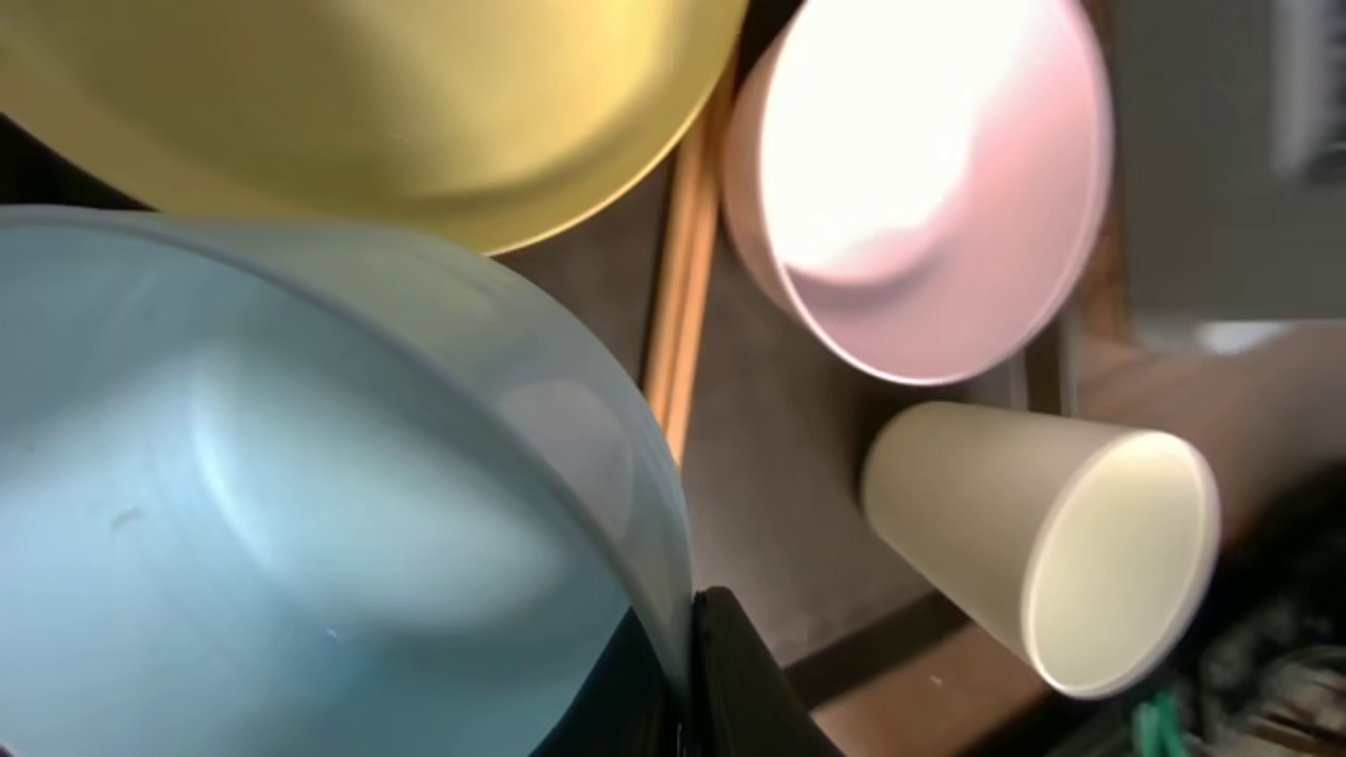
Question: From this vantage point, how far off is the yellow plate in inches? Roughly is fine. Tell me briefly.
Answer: Estimated at 7 inches.

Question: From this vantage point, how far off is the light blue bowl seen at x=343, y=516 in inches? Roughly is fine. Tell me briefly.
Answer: Estimated at 6 inches.

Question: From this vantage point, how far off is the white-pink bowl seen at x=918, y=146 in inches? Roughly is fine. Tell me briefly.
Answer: Estimated at 9 inches.

